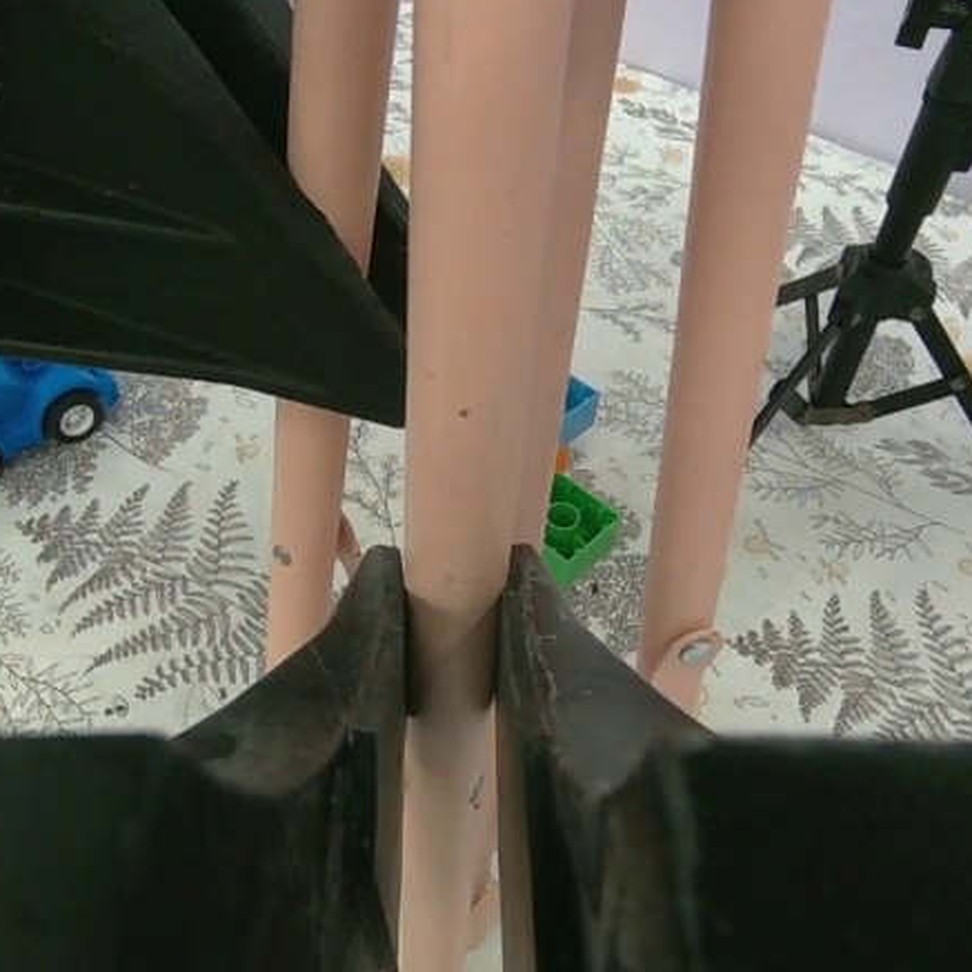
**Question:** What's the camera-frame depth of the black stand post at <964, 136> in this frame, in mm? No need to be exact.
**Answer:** 336 millimeters.

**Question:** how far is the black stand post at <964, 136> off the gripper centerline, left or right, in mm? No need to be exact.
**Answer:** Right 178 millimeters.

